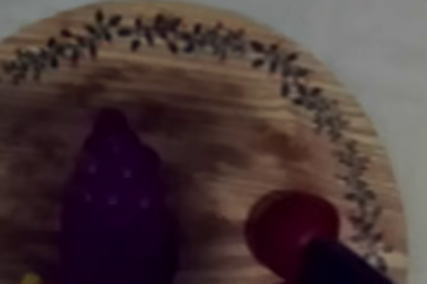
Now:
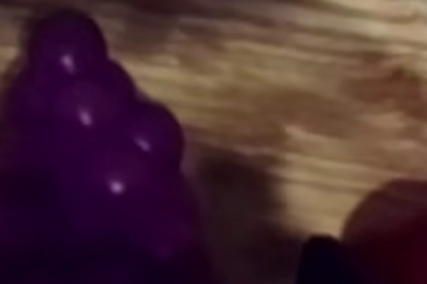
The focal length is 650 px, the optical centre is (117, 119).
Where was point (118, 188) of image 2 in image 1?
[128, 173]
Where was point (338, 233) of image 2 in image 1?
[245, 215]
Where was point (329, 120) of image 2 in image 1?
[239, 159]
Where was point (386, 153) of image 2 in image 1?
[269, 176]
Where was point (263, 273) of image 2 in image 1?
[207, 234]
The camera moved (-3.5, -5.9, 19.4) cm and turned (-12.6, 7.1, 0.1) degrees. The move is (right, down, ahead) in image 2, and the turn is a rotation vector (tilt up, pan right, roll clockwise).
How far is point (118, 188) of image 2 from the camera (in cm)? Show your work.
Match in image 1: (128, 173)
Lens distortion: small
Corrected for the turn = (128, 173) rotated by (12.6, -7.1, -0.1) degrees = (47, 29)
Disparity in y = 29 - 188 = -159 px
Pixels from centre = 29 - 119 = -90 px
Depth = (focal length * move down - pixels from centre * move ahead) / disparity = (650 * (-5.9) - (-90) * 19.4) / (-159) = (-3835 - (-1746)) / (-159) = -2089 / (-159) = 13.1 cm
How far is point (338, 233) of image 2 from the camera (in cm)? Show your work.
Match in image 1: (245, 215)
Lens distortion: too large to triangulate
Depth ~ 17.5 cm
